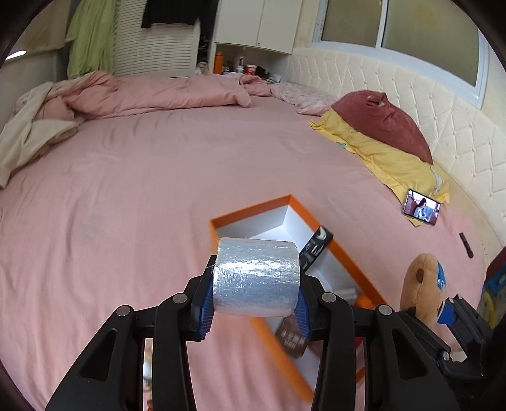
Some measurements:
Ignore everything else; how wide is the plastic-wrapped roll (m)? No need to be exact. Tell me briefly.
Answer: 0.04 m or so.
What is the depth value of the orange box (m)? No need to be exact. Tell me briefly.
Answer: That's 0.31 m.
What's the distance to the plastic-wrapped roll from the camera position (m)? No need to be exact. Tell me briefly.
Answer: About 0.09 m.
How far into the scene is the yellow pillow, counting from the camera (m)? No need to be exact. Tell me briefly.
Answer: Somewhere near 0.47 m.
